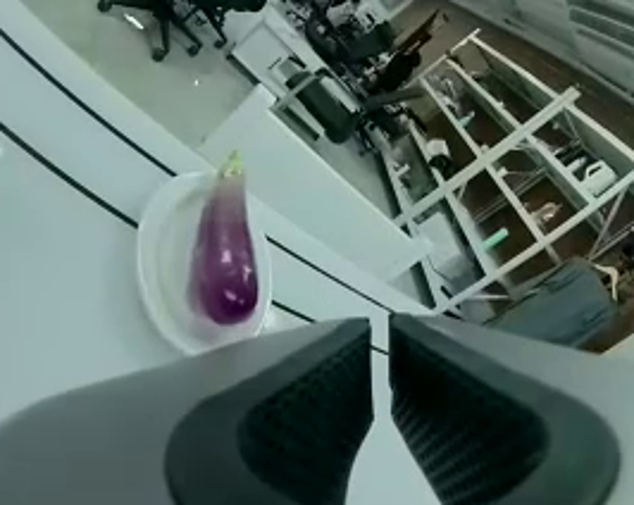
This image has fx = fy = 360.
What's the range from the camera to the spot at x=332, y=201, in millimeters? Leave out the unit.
466

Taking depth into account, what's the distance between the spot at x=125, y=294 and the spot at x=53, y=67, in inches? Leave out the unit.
7.8

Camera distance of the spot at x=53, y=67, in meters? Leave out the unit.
0.249

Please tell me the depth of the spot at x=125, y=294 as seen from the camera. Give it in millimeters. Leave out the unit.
240

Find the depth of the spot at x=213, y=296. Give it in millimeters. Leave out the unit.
252

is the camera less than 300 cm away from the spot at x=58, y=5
yes

